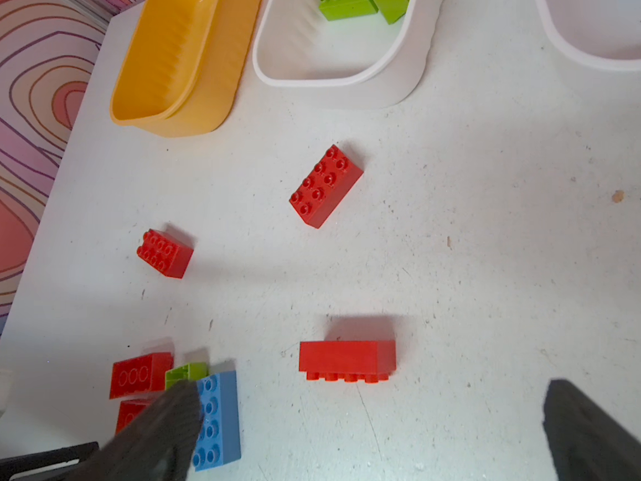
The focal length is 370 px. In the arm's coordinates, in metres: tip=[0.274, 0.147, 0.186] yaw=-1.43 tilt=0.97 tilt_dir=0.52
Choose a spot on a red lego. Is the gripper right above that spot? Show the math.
Red lego: pixel (323, 188)
Where the gripper would land: (495, 374)
Error right in the picture ≈ -0.120 m
Error up in the picture ≈ 0.135 m
Picture right, in the arm's axes = (cos(yaw), sin(yaw)) = (cos(-1.43), sin(-1.43)) = (0.140, -0.990)
Picture up, in the arm's axes = (-sin(yaw), cos(yaw)) = (0.990, 0.140)
Move = error right × picture right + error up × picture up = -0.120 × (0.140, -0.990) + 0.135 × (0.990, 0.140) = (0.117, 0.138) m
New position = tip + move = (0.274, 0.147) + (0.117, 0.138) = (0.391, 0.285) m
Length of the move = √(0.117² + 0.138²) = 0.181 m
Lined up (within 0.02 m)? 0.181 ≥ 0.02, so no
